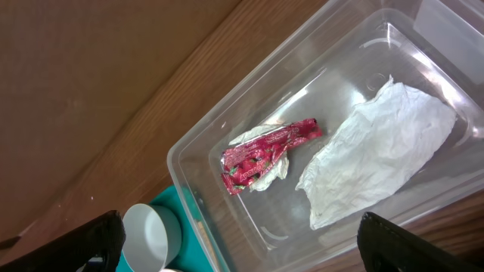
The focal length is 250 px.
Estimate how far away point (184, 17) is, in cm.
37.6
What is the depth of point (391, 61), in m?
0.277
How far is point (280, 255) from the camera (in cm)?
33.5
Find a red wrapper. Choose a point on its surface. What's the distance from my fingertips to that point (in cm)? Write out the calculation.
Where the fingertips would meet: pixel (239, 225), depth: about 9.5 cm
Red wrapper: pixel (249, 159), depth: about 31.5 cm
Forward = object depth - fingertip depth = 31.5 - 9.5 = 22.0 cm
Right of the fingertips: about 1.3 cm
Down from the fingertips: about -0.3 cm
Distance = sqrt(forward^2 + right^2 + down^2) = sqrt(22.0^2 + 1.3^2 + (-0.3)^2) = 22.0 cm
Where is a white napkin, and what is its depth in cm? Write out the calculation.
Pixel: (392, 133)
Edge pixels: (310, 214), (429, 95)
Apparent size = sqrt((429 - 310)^2 + (214 - 95)^2) = 168 px
True size: about 17.8 cm
Distance from the camera = focal length * true size / apparent size = 250 * 17.8 / 168 = 26.5 cm
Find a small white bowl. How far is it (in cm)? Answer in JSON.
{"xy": [152, 245], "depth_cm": 45.7}
